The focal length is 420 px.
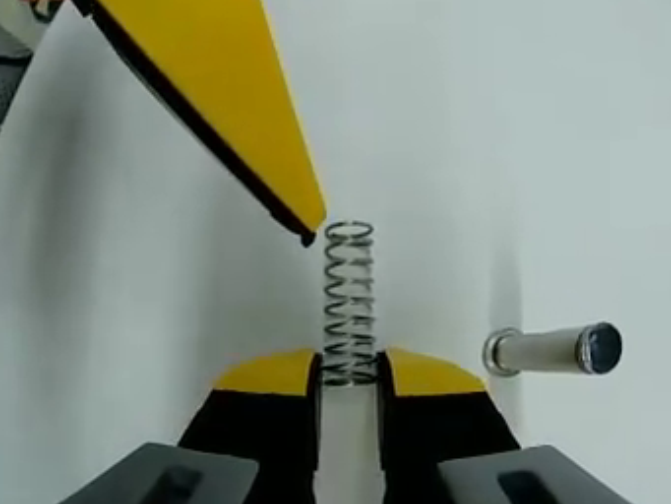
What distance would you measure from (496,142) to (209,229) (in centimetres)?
11.2

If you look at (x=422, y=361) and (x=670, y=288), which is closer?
(x=422, y=361)

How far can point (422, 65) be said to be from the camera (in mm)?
157

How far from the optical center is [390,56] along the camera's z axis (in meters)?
0.159

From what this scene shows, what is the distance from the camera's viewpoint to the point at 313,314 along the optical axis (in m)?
0.134

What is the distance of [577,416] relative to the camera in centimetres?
12.3

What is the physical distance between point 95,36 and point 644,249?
271 millimetres

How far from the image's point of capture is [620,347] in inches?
2.93

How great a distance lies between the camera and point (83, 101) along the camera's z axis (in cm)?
15.4

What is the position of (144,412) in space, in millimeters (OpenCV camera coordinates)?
(-63, 57, 125)

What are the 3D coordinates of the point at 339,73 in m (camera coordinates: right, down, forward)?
(0.002, -0.071, 0.156)

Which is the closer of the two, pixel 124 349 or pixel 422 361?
pixel 422 361

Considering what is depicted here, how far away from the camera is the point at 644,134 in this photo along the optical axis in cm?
15.0

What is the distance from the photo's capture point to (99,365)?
128 millimetres

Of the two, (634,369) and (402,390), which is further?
(634,369)

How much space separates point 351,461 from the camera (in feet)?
0.401

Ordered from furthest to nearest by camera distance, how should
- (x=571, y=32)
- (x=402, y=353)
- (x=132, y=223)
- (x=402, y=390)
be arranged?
(x=571, y=32), (x=132, y=223), (x=402, y=353), (x=402, y=390)

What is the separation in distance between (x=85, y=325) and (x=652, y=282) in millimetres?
217

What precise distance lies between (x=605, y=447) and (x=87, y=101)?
255 mm

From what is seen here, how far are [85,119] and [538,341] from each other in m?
0.188

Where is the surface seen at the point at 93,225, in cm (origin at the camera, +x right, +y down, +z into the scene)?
(-9.2, -0.6, 14.1)

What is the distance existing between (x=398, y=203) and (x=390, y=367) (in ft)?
0.197

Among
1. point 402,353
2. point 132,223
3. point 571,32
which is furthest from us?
point 571,32
